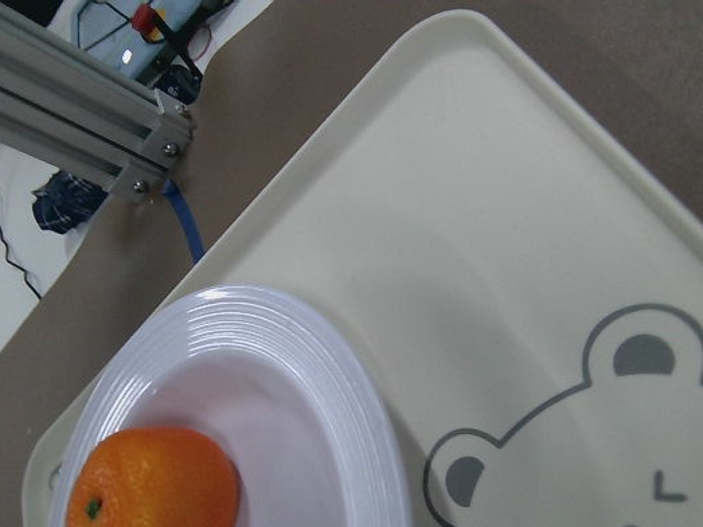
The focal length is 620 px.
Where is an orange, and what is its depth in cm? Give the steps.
Pixel: (153, 503)
Edge pixels: (67, 510), (237, 510)
Apparent size = 237 - 67 = 170 px
True size ≈ 6.8 cm
Depth = focal length · true size / apparent size = 620 · 6.8 / 170 = 24.8 cm
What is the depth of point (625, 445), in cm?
18.4
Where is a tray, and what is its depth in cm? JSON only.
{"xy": [518, 285], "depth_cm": 21.9}
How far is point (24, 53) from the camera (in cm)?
31.8
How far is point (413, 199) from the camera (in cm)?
25.9
